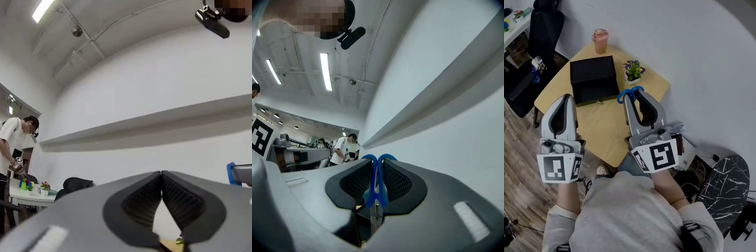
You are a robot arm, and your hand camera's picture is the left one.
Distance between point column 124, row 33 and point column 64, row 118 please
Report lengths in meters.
1.561 m.
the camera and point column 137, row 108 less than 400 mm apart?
No.
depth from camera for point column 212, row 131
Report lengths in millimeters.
435 mm.
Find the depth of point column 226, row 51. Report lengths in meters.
0.421 m.
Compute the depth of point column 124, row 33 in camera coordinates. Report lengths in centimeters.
131.2 cm.
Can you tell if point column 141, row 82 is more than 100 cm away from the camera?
No.
